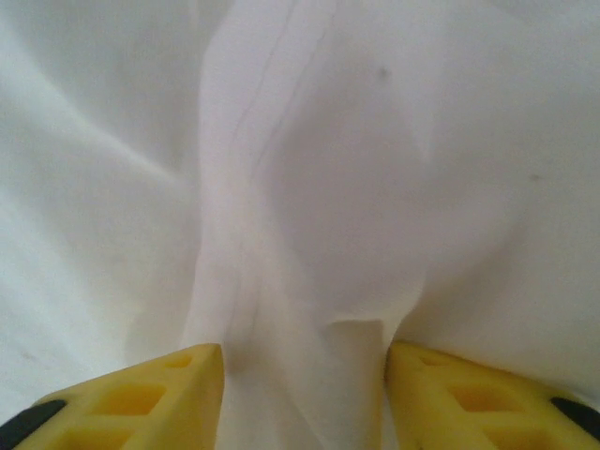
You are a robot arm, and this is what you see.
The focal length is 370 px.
what depth is the spot at pixel [238, 86] at
(Unit: m) Return JSON.
Answer:
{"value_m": 0.102}
Say the depth of the spot at pixel [375, 231]. (Unit: m) Return JSON.
Answer:
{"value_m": 0.092}
Between the spot at pixel [71, 348] and the spot at pixel [241, 186], what's closest to the camera? Return JSON.
Answer:
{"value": "spot at pixel [241, 186]"}
Range to the spot at pixel [480, 200] in m? Return JSON.
Answer:
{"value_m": 0.082}
What distance is there between the spot at pixel [375, 231] and the spot at pixel [311, 61] in m? Return JSON.
Answer:
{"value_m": 0.046}
What is the Euclidean distance between the spot at pixel [241, 186] and the spot at pixel [480, 200] in m? Return JSON.
Answer:
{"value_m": 0.062}
Give me the depth of the spot at pixel [311, 61]. (Unit: m) Return JSON.
Answer:
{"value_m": 0.093}
For this image, is the spot at pixel [326, 247] less than 0.17 m away from the camera? Return JSON.
Answer:
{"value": true}
